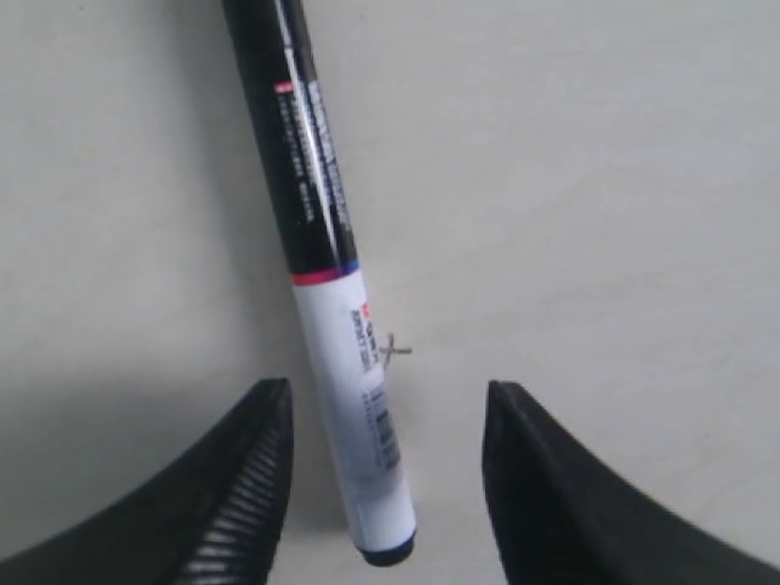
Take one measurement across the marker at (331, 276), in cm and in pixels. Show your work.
True span ≈ 1.4 cm
Endpoints: (293, 286), (360, 270)
Apparent span = sqrt((360 - 293)^2 + (286 - 270)^2) = 69 px
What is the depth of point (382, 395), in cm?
12.9
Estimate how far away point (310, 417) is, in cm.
14.3
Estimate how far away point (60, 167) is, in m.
0.131
